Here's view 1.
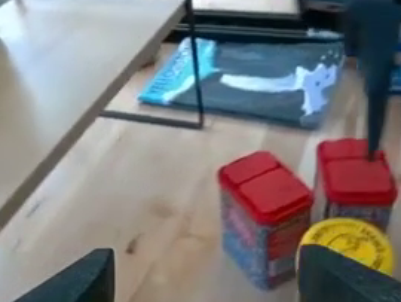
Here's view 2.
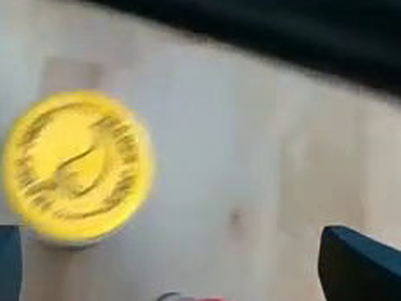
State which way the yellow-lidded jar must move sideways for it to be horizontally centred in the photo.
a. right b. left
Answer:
a.
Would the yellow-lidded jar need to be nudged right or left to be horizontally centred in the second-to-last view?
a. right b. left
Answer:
b.
